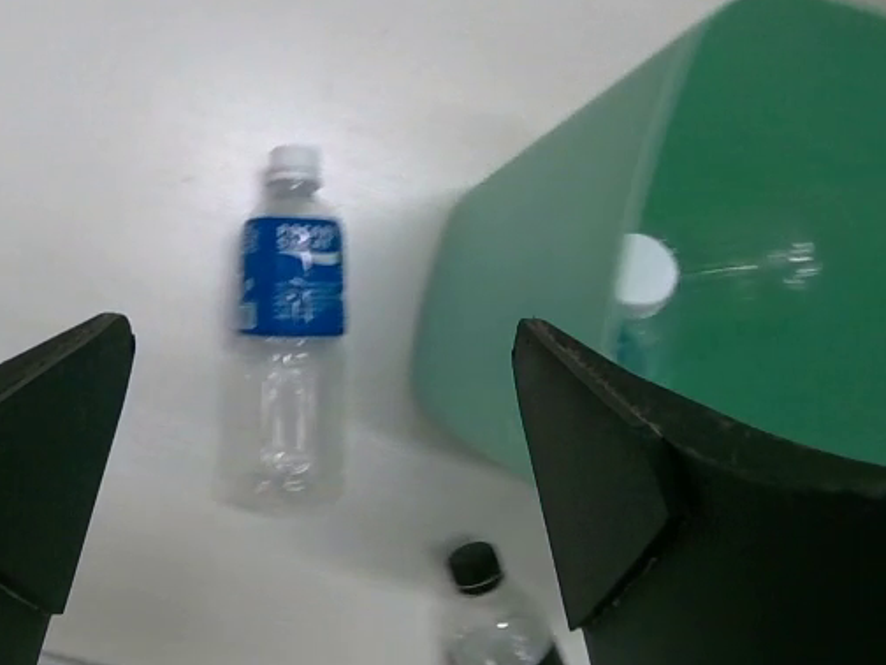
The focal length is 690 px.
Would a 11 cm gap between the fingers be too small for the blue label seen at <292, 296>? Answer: no
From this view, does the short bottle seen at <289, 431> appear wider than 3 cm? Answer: yes
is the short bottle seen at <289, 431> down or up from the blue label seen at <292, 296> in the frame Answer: down
